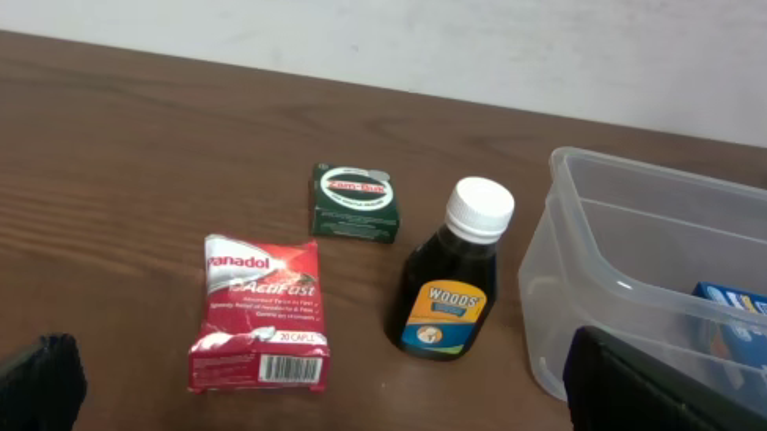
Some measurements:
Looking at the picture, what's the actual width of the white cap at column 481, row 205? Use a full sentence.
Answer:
The white cap at column 481, row 205 measures 28 millimeters across.
